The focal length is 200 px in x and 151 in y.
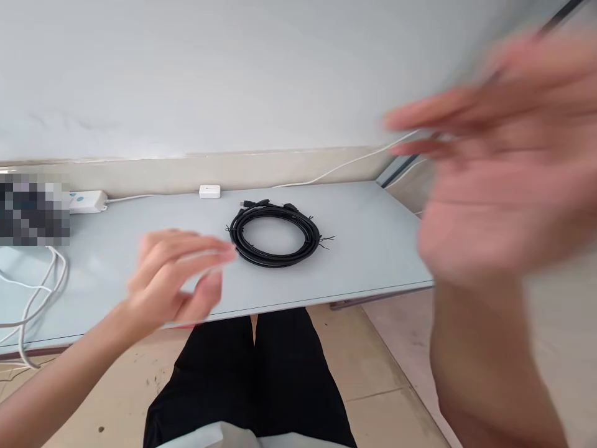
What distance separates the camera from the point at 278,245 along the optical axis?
15.73 inches

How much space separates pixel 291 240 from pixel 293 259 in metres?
0.049

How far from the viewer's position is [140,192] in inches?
16.17

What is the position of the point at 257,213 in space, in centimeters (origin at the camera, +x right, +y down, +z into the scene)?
(-9.1, -3.2, 43.2)

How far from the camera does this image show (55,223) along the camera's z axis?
0.939 ft

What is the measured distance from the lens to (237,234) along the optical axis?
14.84 inches

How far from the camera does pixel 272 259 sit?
37.8 cm

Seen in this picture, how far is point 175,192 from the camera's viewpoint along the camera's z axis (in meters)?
0.448

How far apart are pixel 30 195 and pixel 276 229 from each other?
516 mm

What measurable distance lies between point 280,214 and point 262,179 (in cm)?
15.7

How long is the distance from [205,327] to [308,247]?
37.2 cm

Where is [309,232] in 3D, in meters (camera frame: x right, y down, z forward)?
(0.020, 0.022, 0.430)

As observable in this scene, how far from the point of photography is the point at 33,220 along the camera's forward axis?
26.7 centimetres

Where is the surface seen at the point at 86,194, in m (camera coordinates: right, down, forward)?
(-0.491, -0.092, 0.349)

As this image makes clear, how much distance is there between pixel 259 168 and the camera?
0.494 m

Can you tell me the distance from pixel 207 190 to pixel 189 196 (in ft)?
0.183

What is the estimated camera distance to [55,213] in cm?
28.6
